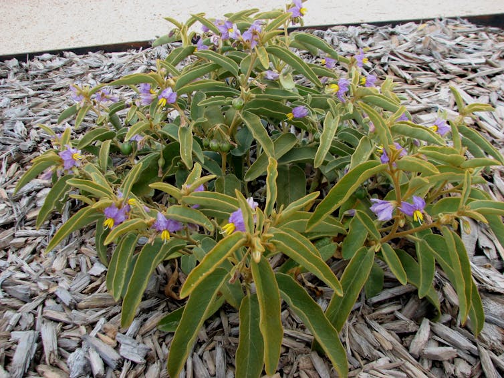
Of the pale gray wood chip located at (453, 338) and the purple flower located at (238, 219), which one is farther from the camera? pale gray wood chip
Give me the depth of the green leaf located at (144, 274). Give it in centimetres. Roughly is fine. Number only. 54
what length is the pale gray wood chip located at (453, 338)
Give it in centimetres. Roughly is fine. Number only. 5
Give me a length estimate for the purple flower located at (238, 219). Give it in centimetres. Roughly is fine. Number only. 4
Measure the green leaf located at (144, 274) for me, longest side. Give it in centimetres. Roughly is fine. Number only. 9
